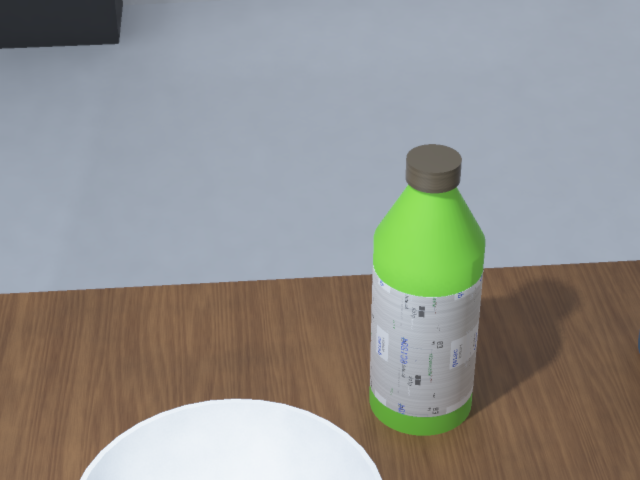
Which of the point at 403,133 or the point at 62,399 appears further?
the point at 403,133

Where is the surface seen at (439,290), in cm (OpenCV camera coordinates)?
(6.6, 2.8, 70.4)

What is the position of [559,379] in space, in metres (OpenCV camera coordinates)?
(0.151, 0.088, 0.807)

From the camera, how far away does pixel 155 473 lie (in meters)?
0.710

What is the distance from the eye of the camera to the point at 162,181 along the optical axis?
8.580 ft

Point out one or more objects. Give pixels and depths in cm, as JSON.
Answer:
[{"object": "bottle", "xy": [426, 299], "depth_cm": 70.7}]

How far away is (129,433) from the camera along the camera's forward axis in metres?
0.700

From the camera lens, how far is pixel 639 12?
10.738 ft

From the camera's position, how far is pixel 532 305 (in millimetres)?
870

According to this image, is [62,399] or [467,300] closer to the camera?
[467,300]

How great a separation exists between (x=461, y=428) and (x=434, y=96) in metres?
2.190

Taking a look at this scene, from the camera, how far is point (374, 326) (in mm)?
746

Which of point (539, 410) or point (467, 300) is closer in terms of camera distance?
point (467, 300)

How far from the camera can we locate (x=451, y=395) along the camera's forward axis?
29.63 inches

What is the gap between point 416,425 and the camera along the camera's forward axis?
29.98 inches

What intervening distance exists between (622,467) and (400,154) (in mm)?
1981

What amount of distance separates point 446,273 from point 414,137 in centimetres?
207.8

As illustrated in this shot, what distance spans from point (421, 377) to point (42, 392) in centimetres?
23.9
